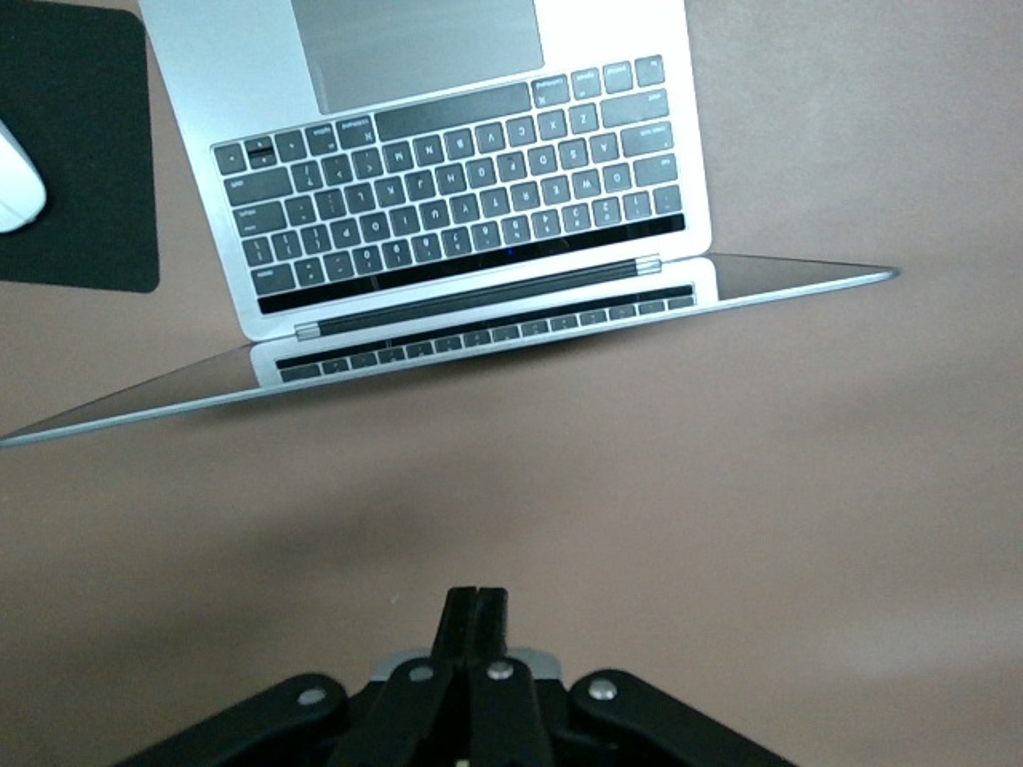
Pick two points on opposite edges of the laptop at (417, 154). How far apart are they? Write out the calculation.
Physical span ~ 30.1 cm
Edges: (195, 174), (698, 129)
Apparent span = sqrt((698 - 195)**2 + (174 - 129)**2) = 505 px
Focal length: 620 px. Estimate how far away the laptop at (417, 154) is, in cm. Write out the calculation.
Distance = focal length * physical span / apparent span = 620 * 30.1 / 505 = 37.0 cm
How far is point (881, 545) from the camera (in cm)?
44.0
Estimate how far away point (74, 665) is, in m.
0.46
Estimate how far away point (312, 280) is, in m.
0.39
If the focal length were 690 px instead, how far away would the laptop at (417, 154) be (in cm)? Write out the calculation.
Distance = focal length * physical span / apparent span = 690 * 30.1 / 505 = 41.1 cm
